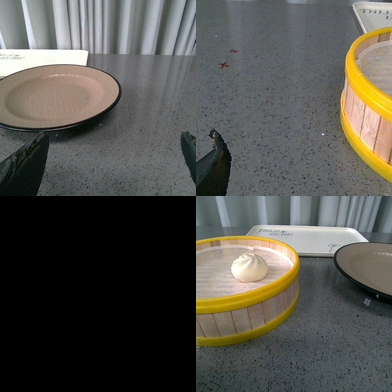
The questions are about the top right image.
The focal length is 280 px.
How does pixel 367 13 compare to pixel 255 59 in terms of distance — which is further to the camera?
pixel 367 13

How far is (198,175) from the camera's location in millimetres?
82

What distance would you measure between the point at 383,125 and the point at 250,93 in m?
0.171

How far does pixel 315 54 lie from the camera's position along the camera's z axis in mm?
415

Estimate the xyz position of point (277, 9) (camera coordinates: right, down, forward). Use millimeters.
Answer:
(-35, -197, 624)

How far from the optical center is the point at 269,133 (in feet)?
0.864

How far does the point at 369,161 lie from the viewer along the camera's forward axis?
0.222 m

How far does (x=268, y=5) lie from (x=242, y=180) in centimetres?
51.3

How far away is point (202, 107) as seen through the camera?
0.986 ft

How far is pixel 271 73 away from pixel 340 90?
0.096m

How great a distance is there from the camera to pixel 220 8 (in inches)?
24.41

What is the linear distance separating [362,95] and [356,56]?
7.1cm

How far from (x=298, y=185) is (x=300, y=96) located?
0.125 m

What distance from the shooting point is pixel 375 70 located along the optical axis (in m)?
0.303

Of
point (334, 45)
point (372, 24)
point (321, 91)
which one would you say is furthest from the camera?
point (372, 24)

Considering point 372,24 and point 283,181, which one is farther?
point 372,24

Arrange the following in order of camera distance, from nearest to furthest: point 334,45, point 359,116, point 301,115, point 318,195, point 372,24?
point 318,195 → point 359,116 → point 301,115 → point 334,45 → point 372,24

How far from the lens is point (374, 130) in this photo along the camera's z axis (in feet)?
0.687

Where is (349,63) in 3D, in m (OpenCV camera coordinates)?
(0.049, -0.030, 0.239)

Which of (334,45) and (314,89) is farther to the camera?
(334,45)

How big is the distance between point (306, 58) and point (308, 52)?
2.1 centimetres

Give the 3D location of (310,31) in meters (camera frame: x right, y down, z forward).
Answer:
(0.029, -0.119, 0.499)

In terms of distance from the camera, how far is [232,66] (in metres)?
0.381
